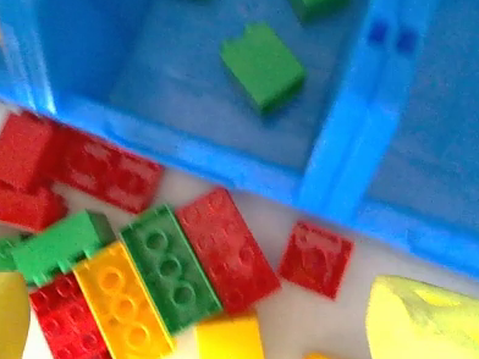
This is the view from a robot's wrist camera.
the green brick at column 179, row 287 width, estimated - 3.0 cm
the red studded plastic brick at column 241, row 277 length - 6.2 cm
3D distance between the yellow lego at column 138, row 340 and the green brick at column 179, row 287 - 3.4 cm
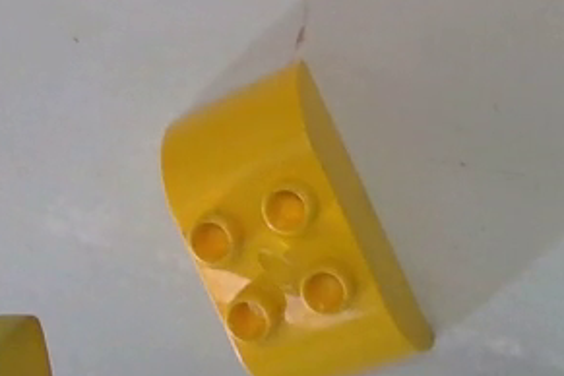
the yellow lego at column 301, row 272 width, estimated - 3.4 cm
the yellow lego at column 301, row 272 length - 5.7 cm
